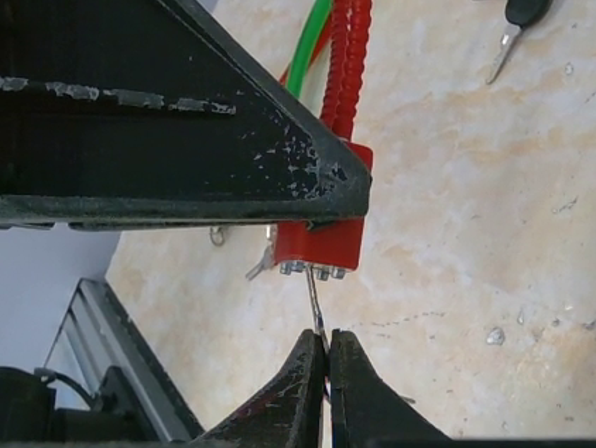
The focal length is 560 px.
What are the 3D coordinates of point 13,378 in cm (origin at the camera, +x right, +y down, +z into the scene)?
(-20.8, 11.3, 41.5)

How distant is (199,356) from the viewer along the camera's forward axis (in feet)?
1.447

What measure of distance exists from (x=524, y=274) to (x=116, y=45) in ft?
0.625

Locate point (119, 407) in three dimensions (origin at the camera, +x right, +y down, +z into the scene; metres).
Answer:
(-0.160, 0.166, 0.501)

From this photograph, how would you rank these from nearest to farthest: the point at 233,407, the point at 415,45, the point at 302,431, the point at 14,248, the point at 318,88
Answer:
the point at 302,431 < the point at 415,45 < the point at 233,407 < the point at 318,88 < the point at 14,248

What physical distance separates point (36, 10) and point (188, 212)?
4.9cm

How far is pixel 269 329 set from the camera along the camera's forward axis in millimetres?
377

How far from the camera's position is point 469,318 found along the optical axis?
25.3 cm

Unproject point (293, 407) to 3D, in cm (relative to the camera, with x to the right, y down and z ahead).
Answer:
(-0.1, 3.0, 8.9)

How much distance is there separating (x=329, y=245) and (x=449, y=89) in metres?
0.213

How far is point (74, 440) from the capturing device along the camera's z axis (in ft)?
1.405

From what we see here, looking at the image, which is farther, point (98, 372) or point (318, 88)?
point (98, 372)

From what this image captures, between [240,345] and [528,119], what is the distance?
0.248 meters

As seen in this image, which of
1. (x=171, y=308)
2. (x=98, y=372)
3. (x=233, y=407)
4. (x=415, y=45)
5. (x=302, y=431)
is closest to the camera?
(x=302, y=431)

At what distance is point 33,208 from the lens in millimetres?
104

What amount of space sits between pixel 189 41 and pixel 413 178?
8.28 inches

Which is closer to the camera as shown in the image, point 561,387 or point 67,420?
point 561,387

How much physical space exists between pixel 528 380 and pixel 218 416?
245mm

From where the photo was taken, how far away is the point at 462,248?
269 millimetres

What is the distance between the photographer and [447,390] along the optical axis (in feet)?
0.818

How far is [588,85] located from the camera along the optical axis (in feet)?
0.795

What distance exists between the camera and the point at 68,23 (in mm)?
118

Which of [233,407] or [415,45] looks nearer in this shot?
[415,45]
